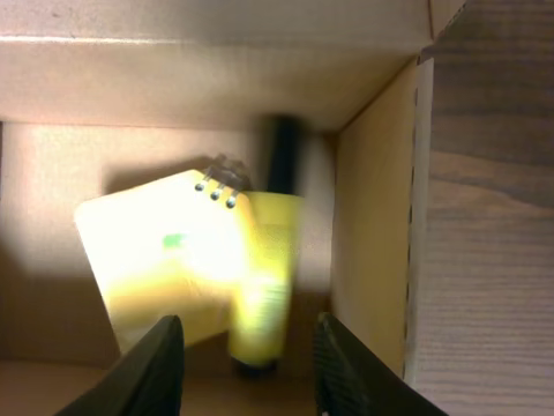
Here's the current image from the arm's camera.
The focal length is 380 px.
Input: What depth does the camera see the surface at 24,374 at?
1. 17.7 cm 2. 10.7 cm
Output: 1
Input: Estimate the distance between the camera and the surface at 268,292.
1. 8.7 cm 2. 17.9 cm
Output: 2
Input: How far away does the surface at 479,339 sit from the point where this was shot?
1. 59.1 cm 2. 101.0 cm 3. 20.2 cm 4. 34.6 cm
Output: 3
